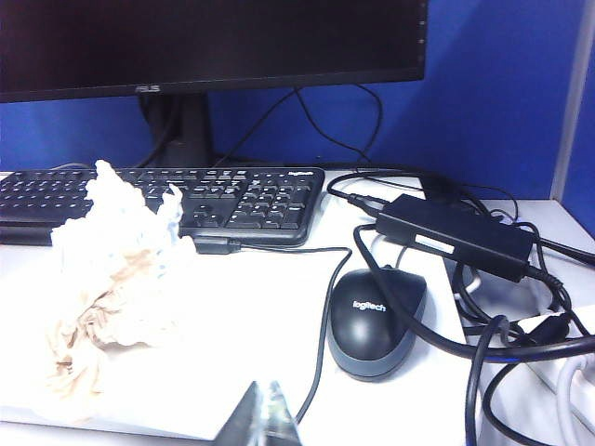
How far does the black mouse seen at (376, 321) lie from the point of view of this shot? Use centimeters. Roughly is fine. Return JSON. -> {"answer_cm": 25}
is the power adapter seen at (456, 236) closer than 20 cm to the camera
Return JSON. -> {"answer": false}
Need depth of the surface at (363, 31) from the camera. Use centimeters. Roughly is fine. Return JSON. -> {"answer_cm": 43}
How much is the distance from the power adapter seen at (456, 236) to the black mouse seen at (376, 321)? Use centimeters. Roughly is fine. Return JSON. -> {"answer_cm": 15}
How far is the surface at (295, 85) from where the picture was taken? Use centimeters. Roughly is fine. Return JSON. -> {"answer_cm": 46}
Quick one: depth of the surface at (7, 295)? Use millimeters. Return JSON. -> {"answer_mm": 370}
